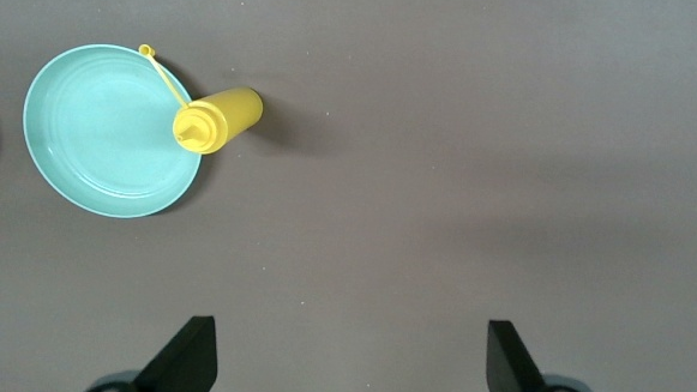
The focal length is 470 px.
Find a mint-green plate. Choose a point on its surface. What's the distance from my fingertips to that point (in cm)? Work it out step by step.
Where the fingertips would meet: pixel (356, 330), depth ≈ 16.4 cm
Mint-green plate: pixel (100, 108), depth ≈ 53.1 cm
Ahead = object depth - fingertip depth = 53.1 - 16.4 = 36.7 cm
Right of the fingertips ≈ -31.9 cm
Down from the fingertips ≈ -12.1 cm
Distance = √(ahead² + right² + down²) = √(36.7² + (-31.9)² + (-12.1)²) = 50.1 cm
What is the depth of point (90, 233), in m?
0.574
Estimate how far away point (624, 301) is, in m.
0.607
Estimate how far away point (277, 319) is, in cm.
60.7
